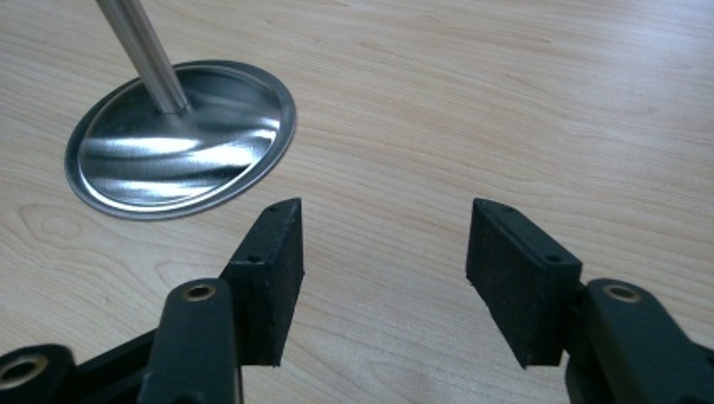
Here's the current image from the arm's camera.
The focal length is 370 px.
1. Which object has the greater depth, the surface at <241, 281> or the surface at <472, 128>?
The surface at <472, 128>
2. Please verify whether the lens is less than 2 inches from the surface at <297, 292>. Answer yes or no.
No
3. Where along the depth axis is the surface at <327, 356>, counting from the camera?
6.2 inches
4. Estimate depth: the surface at <396, 376>.
6.0 inches
5. For this image, determine the depth of the surface at <317, 280>.
7.0 inches
